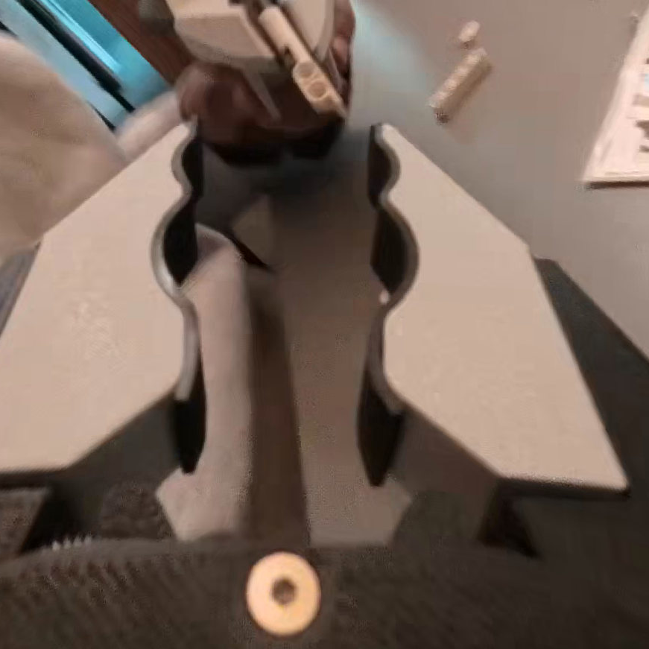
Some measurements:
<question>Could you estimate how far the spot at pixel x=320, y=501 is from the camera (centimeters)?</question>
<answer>Close to 20.1 cm.</answer>
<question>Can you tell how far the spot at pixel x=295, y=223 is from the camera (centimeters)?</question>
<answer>It's about 30.4 cm away.</answer>
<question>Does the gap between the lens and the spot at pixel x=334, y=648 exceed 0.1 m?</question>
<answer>No</answer>
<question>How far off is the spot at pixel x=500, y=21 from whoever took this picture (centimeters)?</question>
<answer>I'd estimate 29.1 cm.</answer>
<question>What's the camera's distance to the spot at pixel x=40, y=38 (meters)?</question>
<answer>It's about 1.865 m away.</answer>
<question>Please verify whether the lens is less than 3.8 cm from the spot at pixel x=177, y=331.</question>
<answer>No</answer>
